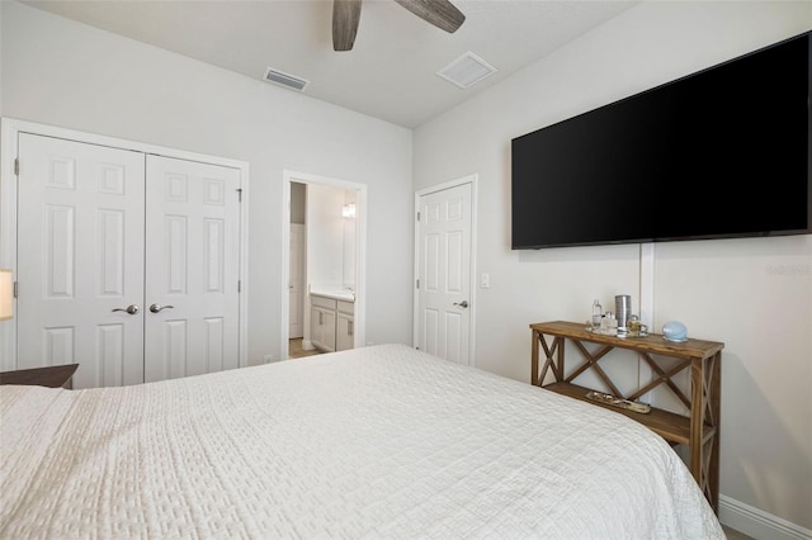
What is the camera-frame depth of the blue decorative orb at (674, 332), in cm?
169.7
